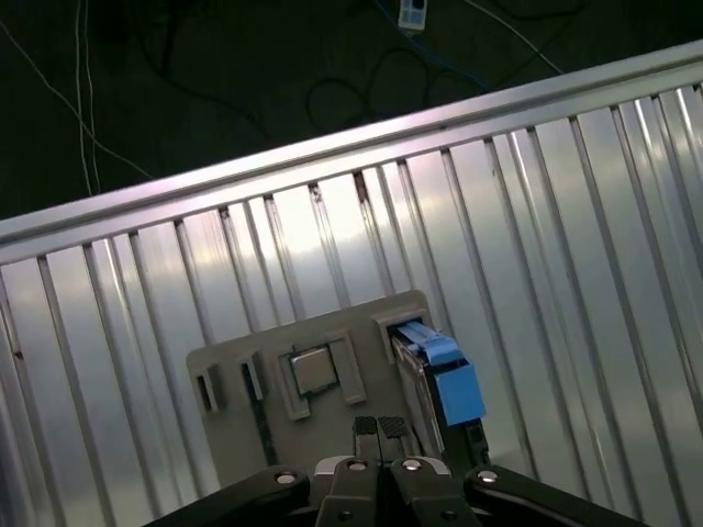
[request] is the disk at x=438, y=373 closer than 96 millimeters to the camera
(yes/no)
[reply] No.
[request] How far off is the square chip at x=313, y=371 from whoever took this picture in mm? Roughly is fine. Leave out the unit.
[reply] 356
[request] between the holder at x=224, y=413 and the surface at x=191, y=63 which is further from camera
[reply] surface at x=191, y=63
[request] The surface at x=301, y=174 — depth in mm? Roughly is fine. Leave out the unit.
[reply] 379
[request] distance from the surface at x=700, y=205 to the square chip at x=313, y=371 in mm? Roughly is fine. Leave out the unit.
[reply] 376
[request] So how far is the holder at x=224, y=413 from the disk at x=438, y=373 in mm? Roughly is fine. Leave out the unit.
[reply] 217
